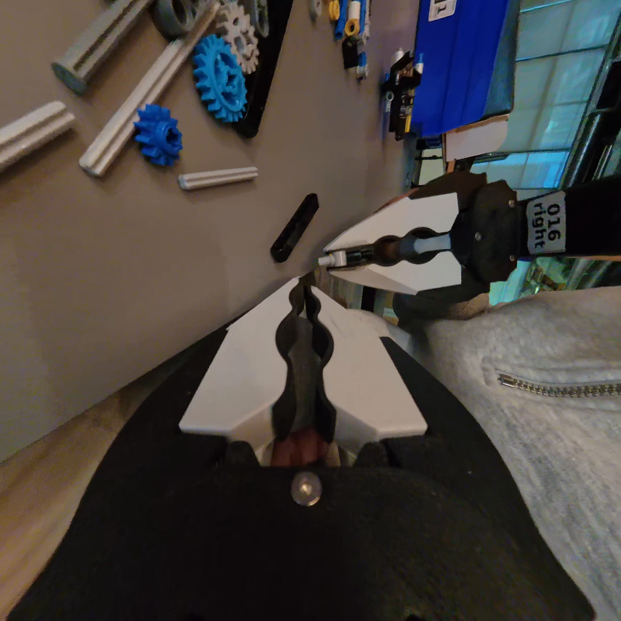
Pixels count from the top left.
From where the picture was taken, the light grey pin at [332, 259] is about one hundred fifty-four millimetres away.
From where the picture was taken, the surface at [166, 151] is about seventy-three millimetres away.
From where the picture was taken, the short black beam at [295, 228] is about one hundred forty-seven millimetres away.
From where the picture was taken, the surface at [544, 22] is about four thousand three hundred forty millimetres away.
